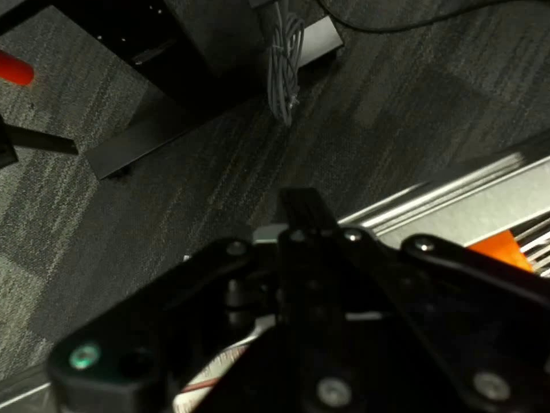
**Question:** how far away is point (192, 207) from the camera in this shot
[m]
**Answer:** The camera is 1.046 meters from point (192, 207).

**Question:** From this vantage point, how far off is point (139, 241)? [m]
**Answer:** 1.063 meters, roughly.

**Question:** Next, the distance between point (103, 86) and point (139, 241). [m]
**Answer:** About 0.410 meters.

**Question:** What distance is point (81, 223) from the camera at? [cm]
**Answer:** Point (81, 223) sits about 107.2 centimeters away.

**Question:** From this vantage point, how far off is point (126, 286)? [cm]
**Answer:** It's about 107.4 centimeters away.

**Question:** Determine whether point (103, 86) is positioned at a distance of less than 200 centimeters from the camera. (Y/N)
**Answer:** Y

